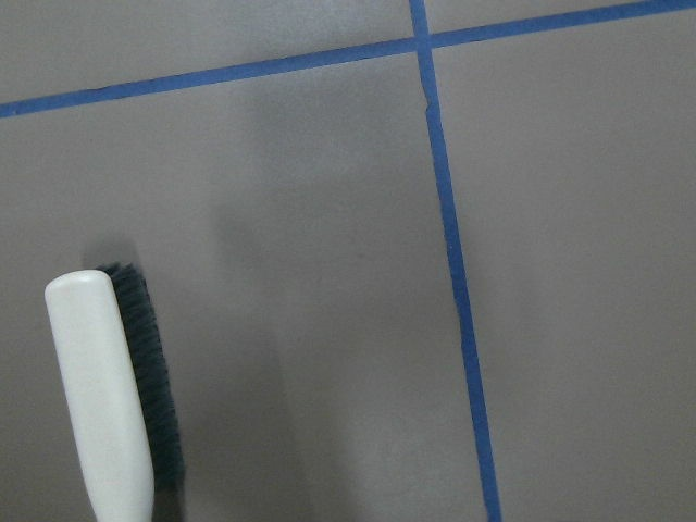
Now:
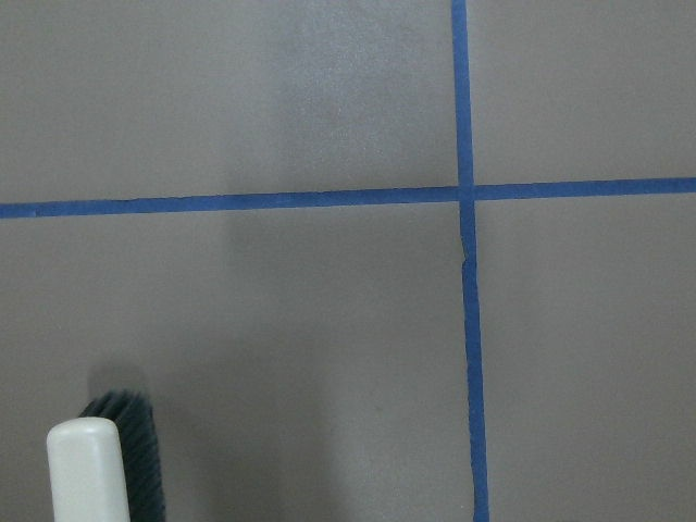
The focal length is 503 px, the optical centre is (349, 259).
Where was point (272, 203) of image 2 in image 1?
[238, 75]
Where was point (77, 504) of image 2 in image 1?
[79, 349]
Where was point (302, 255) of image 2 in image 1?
[272, 119]
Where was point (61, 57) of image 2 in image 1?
out of view
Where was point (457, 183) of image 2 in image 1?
[413, 34]
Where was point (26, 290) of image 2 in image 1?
[15, 185]
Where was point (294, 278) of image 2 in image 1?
[266, 143]
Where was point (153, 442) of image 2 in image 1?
[150, 311]
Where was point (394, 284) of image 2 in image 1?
[362, 137]
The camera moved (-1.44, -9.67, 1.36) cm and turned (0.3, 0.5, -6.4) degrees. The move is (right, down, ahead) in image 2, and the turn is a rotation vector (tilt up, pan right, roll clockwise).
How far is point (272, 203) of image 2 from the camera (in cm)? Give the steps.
Match in image 1: (238, 75)
Lens distortion: small
Corrected for the turn = (238, 75) rotated by (-0.3, -0.5, 6.4) degrees = (255, 66)
Disparity in y = 66 − 203 = -137 px
Pixels from centre = 66 − 259 = -193 px
Depth = (focal length × move down − pixels from centre × move ahead) ÷ disparity = (503 × (-9.67) − (-193) × 1.36) ÷ (-137) = (-4864.01 − (-262.48)) ÷ (-137) = -4601.53 ÷ (-137) = 33.6 cm
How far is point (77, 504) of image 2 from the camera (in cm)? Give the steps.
Match in image 1: (79, 349)
Lens distortion: small
Corrected for the turn = (79, 349) rotated by (-0.3, -0.5, 6.4) degrees = (65, 321)
Disparity in y = 321 − 504 = -183 px
Pixels from centre = 321 − 259 = 62 px
Depth = (focal length × move down − pixels from centre × move ahead) ÷ disparity = (503 × (-9.67) − 62 × 1.36) ÷ (-183) = (-4864.01 − 84.32) ÷ (-183) = -4948.33 ÷ (-183) = 27.0 cm
